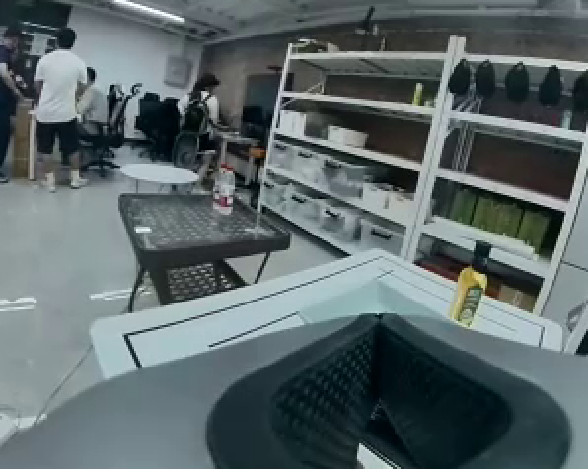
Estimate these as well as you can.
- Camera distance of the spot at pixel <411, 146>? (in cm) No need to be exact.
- 251 centimeters
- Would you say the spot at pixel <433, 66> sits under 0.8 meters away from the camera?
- no
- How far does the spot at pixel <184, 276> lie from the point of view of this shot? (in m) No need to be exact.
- 1.48 meters
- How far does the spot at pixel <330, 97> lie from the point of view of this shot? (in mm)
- 2551 millimeters
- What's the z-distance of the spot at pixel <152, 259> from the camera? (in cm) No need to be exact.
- 102 centimeters
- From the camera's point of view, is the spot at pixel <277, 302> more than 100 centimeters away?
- no
